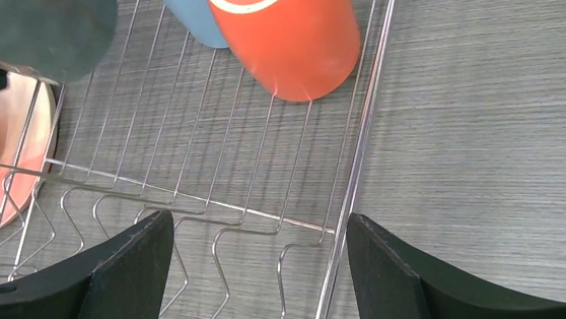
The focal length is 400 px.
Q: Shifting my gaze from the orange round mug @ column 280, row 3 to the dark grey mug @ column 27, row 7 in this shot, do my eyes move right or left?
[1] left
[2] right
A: 1
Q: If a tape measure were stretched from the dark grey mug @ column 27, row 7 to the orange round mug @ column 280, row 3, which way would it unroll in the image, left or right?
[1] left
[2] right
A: 2
